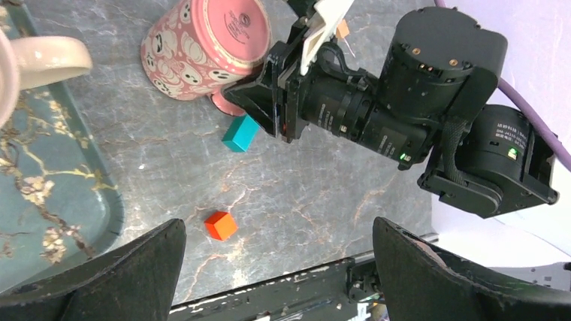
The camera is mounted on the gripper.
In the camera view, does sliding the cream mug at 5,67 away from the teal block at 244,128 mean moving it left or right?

left

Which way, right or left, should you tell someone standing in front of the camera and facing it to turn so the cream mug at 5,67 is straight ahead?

right

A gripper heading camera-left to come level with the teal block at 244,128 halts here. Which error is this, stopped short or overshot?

stopped short

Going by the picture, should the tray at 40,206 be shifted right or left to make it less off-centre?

right

